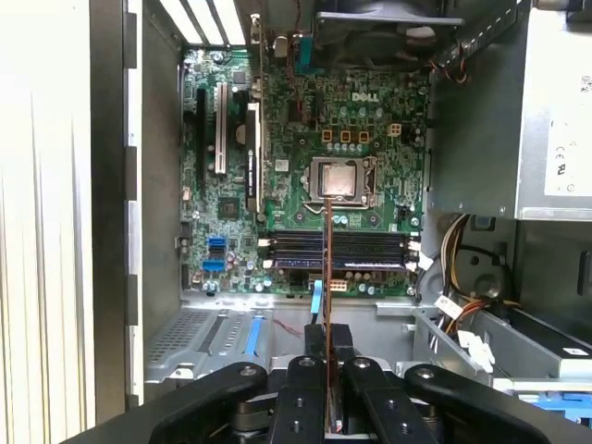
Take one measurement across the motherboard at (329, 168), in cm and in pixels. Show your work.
True size ~ 24.5 cm
Edges: (181, 163), (423, 172)
Apparent size = sqrt((423 - 181)**2 + (172 - 163)**2) = 242 px
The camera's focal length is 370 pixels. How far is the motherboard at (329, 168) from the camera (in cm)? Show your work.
Distance = focal length * true size / apparent size = 370 * 24.5 / 242 = 37.5 cm
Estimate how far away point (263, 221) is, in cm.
37.3
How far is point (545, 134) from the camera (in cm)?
22.9
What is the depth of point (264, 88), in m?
0.297
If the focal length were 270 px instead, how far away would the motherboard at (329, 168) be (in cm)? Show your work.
Distance = focal length * true size / apparent size = 270 * 24.5 / 242 = 27.3 cm
